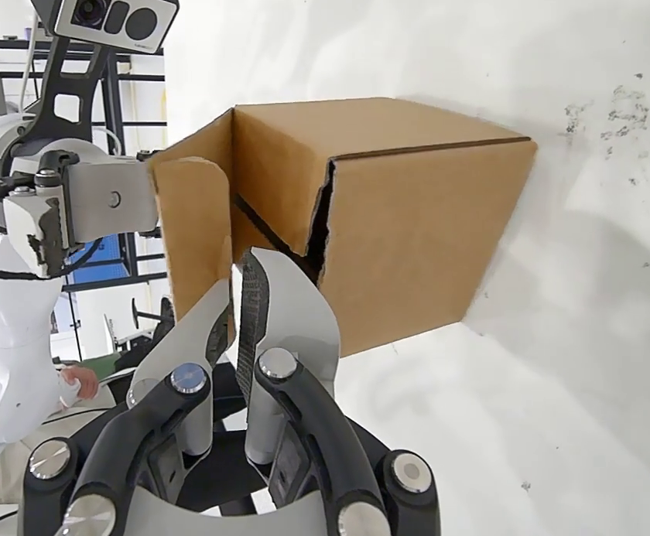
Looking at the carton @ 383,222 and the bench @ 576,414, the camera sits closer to the carton.
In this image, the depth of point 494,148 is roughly 13 centimetres.
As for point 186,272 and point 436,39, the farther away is point 436,39.
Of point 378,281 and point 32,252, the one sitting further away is point 378,281.
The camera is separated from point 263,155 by 13 centimetres.
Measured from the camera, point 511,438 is 17 centimetres away.
